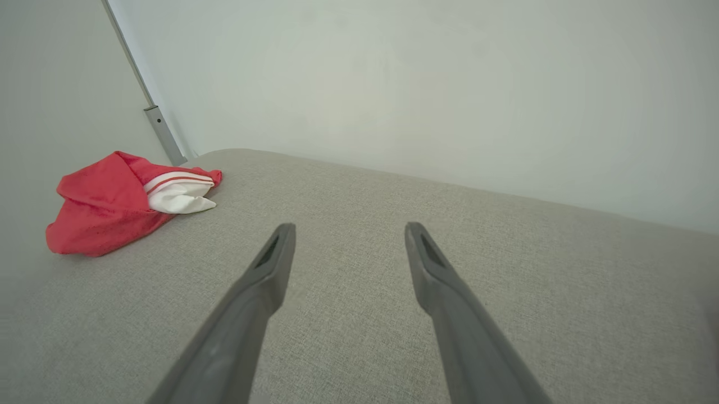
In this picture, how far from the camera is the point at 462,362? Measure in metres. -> Maybe 0.060m.
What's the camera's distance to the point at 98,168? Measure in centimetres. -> About 34.4cm.
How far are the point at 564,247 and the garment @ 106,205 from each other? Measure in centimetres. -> Around 50.7cm.
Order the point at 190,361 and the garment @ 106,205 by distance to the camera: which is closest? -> The point at 190,361 is closer.
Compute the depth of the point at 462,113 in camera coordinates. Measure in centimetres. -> That's 47.0cm.
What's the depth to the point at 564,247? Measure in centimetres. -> Looks like 26.8cm.
